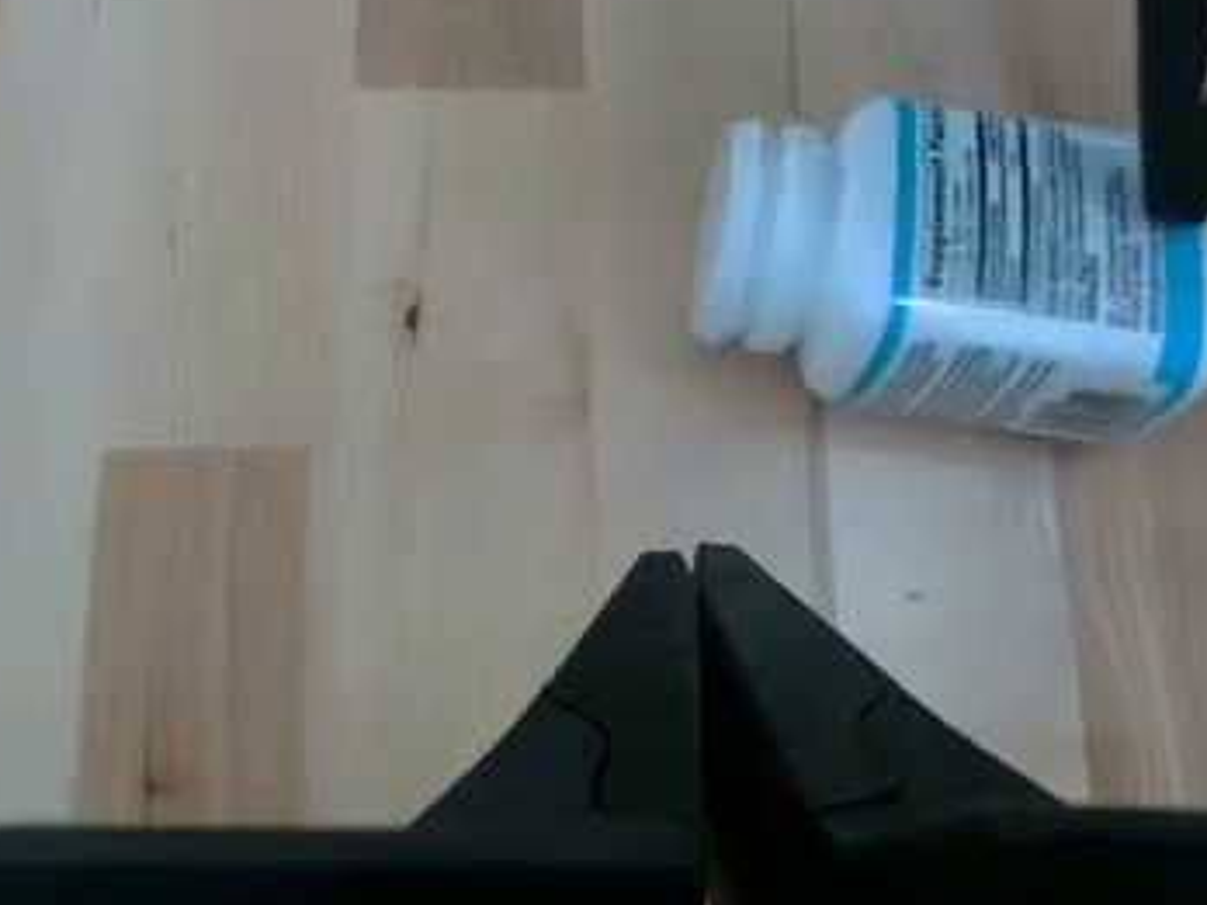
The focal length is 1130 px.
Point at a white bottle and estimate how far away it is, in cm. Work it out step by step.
Pixel: (945, 247)
Endpoints: (942, 416), (988, 115)
Size in the image = sqrt((988 - 942)^2 + (416 - 115)^2) = 304 px
Actual size ≈ 5.2 cm
Depth = focal length * actual size / size in the image = 1130 * 5.2 / 304 = 19.3 cm
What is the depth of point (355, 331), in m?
0.214
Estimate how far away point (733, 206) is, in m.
0.187
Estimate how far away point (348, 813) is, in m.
0.191
